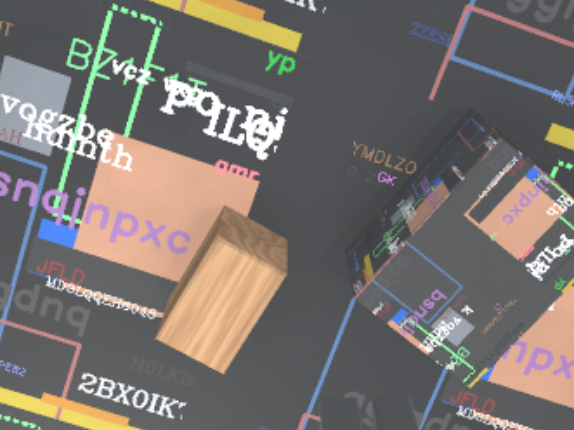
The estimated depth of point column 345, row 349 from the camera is 19.5 in.
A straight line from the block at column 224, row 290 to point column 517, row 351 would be 7.1 in long.
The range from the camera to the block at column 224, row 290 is 16.8 in.
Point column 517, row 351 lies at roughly 19.5 in from the camera.
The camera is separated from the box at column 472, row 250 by 15.9 in.
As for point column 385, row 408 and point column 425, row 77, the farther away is point column 425, row 77.
